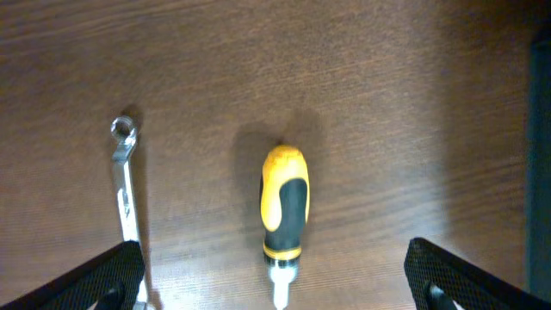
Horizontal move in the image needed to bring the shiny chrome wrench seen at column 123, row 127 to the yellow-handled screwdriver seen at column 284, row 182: right.
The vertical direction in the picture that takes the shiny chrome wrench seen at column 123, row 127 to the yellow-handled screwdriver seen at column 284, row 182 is down.
